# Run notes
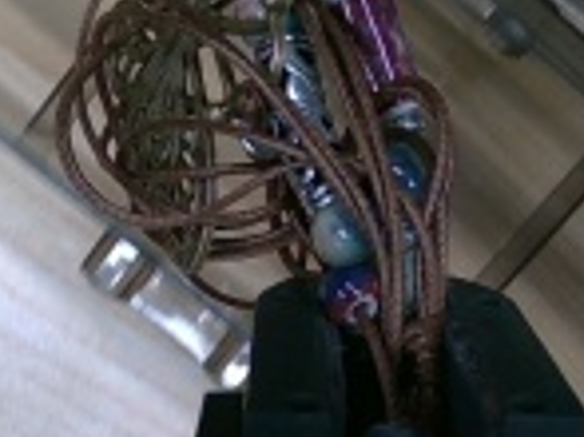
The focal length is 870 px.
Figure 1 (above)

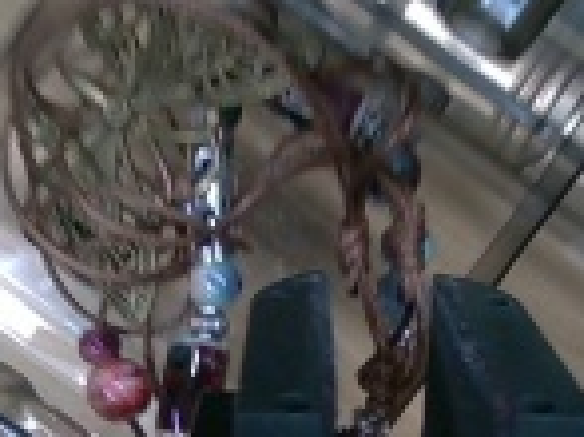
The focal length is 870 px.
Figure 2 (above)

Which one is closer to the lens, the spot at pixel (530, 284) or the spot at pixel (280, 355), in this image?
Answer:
The spot at pixel (280, 355).
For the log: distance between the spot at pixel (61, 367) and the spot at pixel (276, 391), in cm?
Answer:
10 centimeters.
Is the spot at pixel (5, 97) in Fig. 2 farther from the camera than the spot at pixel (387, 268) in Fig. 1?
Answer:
Yes.
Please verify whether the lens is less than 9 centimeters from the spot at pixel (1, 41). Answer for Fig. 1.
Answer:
No.
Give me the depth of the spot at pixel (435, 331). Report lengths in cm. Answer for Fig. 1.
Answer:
9 centimeters.
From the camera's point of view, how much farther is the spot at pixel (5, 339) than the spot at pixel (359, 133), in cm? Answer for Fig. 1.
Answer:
9 centimeters.
